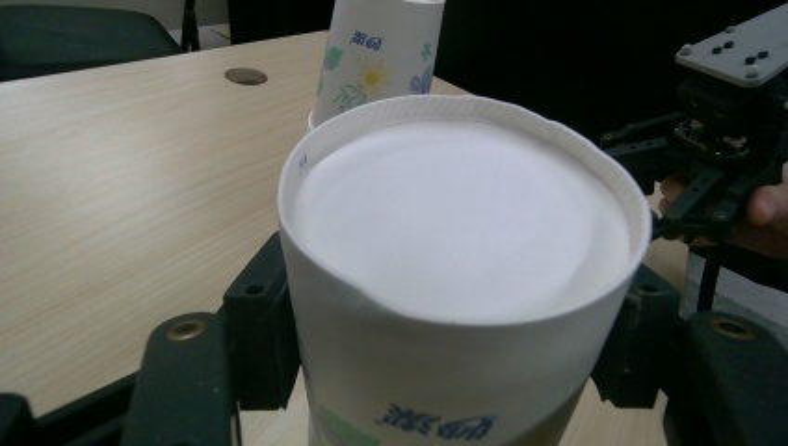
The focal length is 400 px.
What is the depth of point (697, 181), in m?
0.252
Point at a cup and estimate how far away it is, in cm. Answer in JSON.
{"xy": [467, 220], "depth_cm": 7.0}
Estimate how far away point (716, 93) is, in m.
0.237
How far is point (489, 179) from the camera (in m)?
0.077
